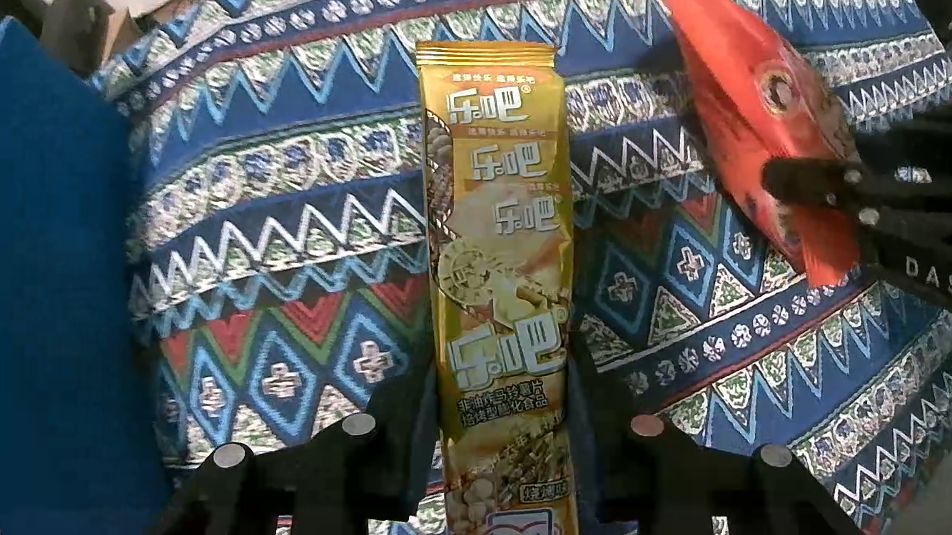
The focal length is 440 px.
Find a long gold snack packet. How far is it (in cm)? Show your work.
Pixel: (495, 135)
Edge pixels: (437, 360), (565, 352)
Size in pixels = √((565 − 437)² + (360 − 352)²) = 128 px
Physical size ≈ 3.1 cm
Distance = focal length × physical size / size in pixels = 440 × 3.1 / 128 = 10.7 cm
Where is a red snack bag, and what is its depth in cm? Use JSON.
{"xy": [737, 90], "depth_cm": 14.7}
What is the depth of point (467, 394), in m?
0.099
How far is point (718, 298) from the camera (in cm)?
18.0
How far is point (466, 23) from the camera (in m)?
0.195
